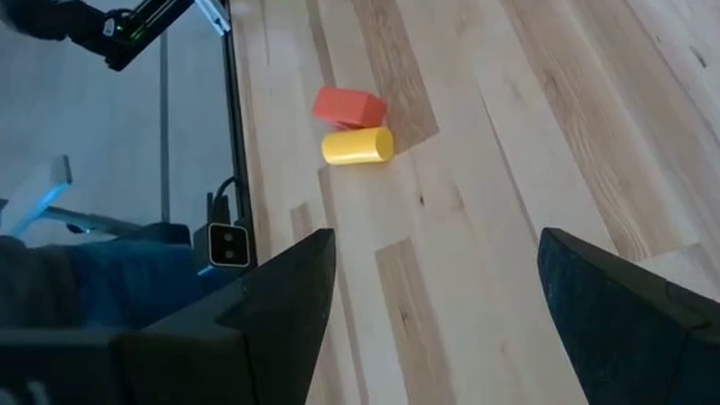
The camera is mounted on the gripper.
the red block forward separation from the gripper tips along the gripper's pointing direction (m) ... 0.273
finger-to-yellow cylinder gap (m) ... 0.260
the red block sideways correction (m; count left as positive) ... +0.055
